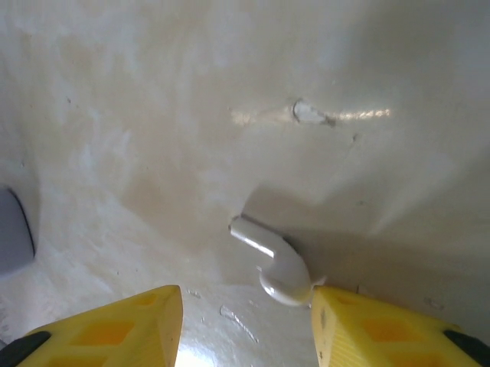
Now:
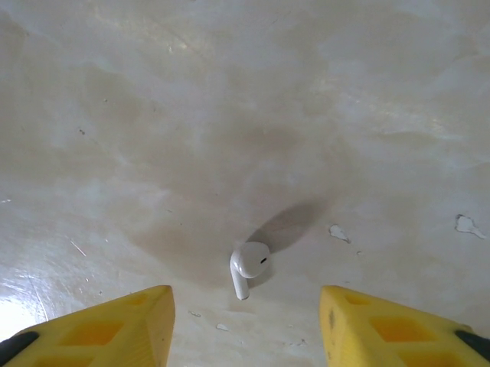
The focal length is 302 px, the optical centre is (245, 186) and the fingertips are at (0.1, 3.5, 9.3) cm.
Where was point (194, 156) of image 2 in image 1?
[135, 81]
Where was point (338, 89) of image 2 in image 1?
out of view
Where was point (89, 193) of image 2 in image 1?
[85, 159]
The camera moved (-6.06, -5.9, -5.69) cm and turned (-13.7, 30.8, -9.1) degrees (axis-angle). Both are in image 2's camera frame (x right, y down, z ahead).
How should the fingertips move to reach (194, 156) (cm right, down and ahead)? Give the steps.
In image 1: (135, 81)
Lens distortion: small
Without the rotation = (135, 81) rotated by (13.7, -30.8, 9.1) degrees = (-132, -144)
Parallax in x = -132 - 194 = -326 px
Pixels from centre = -132 - 245 = -377 px
Depth = (focal length * move right - pixels from centre * move ahead) / parallax = (302 * (-6.06) - (-377) * (-5.69)) / (-326) = (-1830.12 - 2145.13) / (-326) = -3975.25 / (-326) = 12.2 cm
Right of the camera = (x - centre x) * depth / focal length = (194 - 245) * 12.2 / 302 = -2.1 cm
Down from the camera = (y - centre y) * depth / focal length = (156 - 186) * 12.2 / 302 = -1.2 cm
Offset = (right, down, depth) - fingertips = (-2.1, -1.2, 12.2) - (0.1, 3.5, 9.3) = (-2.2, -4.7, 2.9) cm
Between the fingers? no
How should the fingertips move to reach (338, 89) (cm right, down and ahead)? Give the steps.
In image 1: out of view, so can't triangulate
Depth by eye ~ 10.6 cm
Right of the camera = (x - centre x) * depth / focal length = (338 - 245) * 10.6 / 302 = 3.3 cm
Down from the camera = (y - centre y) * depth / focal length = (89 - 186) * 10.6 / 302 = -3.4 cm
Offset = (right, down, depth) - fingertips = (3.3, -3.4, 10.6) - (0.1, 3.5, 9.3) = (3.2, -6.9, 1.3) cm
Between the fingers? no
